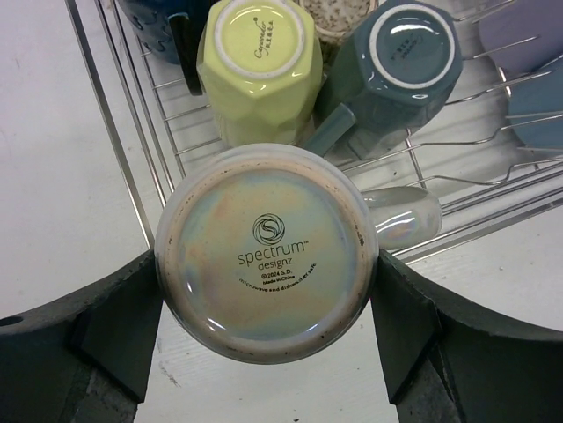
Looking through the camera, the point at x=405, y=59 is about eighteen centimetres away.
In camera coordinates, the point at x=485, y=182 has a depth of thirty-three centimetres.
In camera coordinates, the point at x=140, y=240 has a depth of thirty centimetres.
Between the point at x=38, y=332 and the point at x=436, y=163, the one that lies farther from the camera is the point at x=436, y=163.
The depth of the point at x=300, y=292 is thirteen centimetres.
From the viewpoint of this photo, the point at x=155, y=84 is thirty-one centimetres away.
